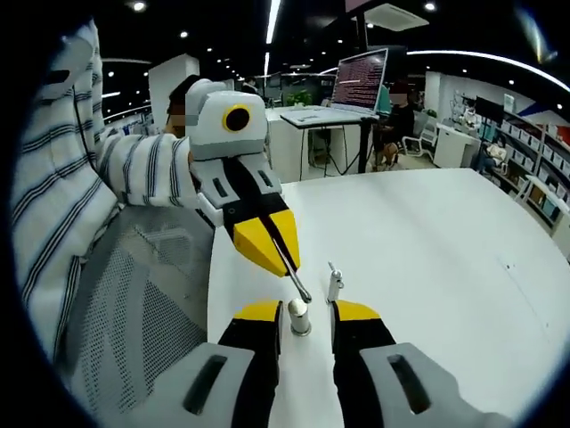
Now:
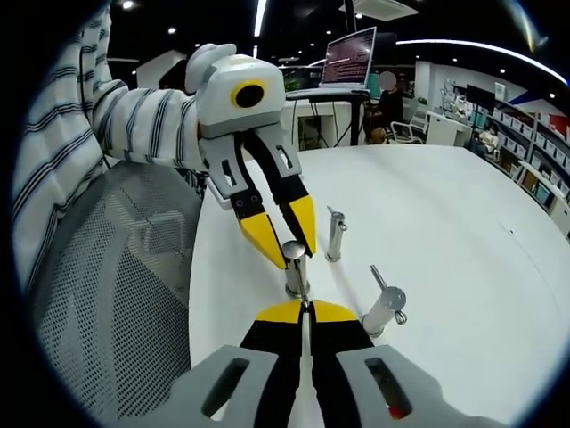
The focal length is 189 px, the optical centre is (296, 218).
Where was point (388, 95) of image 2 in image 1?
[399, 109]
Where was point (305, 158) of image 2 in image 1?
[312, 187]
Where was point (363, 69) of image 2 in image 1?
[374, 93]
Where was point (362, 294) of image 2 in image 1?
hidden
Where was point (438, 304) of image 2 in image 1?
[416, 343]
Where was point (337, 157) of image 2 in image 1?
[342, 186]
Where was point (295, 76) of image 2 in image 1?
[306, 83]
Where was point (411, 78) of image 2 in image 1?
[421, 88]
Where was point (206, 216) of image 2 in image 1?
[217, 247]
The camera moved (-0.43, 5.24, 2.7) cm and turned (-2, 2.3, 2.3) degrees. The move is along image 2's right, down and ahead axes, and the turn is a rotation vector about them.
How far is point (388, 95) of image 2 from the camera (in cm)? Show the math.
Same point in image 1: (399, 109)
Lens distortion: too large to triangulate
Depth by eye: about 157.2 cm
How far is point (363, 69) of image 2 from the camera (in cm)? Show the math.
Same point in image 1: (374, 93)
Lens distortion: too large to triangulate
Depth by eye: about 41.3 cm
